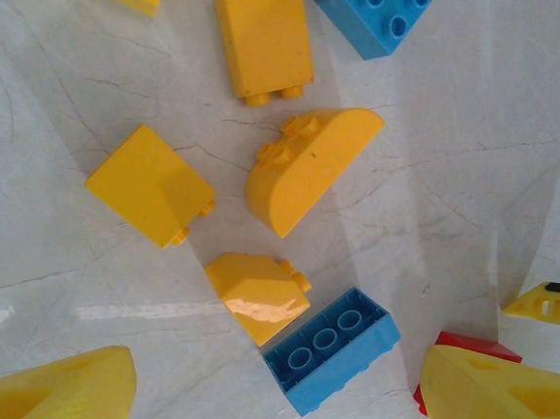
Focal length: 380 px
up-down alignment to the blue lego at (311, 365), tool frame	down: 0.072m
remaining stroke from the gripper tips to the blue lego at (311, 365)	0.068m
